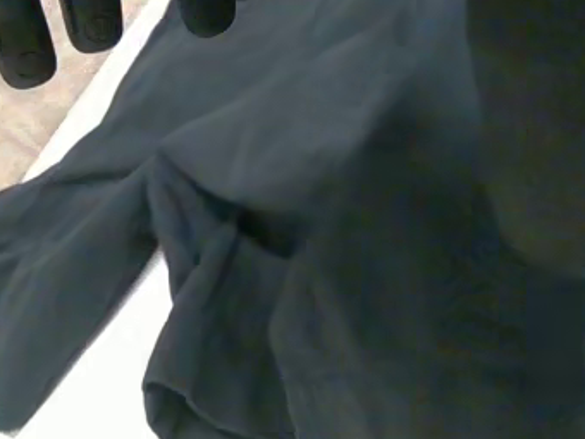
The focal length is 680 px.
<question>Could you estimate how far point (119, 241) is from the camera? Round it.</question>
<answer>Depth: 39 centimeters.</answer>
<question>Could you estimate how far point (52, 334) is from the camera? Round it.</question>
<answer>Depth: 39 centimeters.</answer>
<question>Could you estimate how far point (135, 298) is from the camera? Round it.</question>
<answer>Depth: 38 centimeters.</answer>
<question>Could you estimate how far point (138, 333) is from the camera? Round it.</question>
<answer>Depth: 36 centimeters.</answer>
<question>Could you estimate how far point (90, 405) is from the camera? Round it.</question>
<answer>Depth: 35 centimeters.</answer>
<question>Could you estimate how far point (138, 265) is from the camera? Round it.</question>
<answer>Depth: 40 centimeters.</answer>
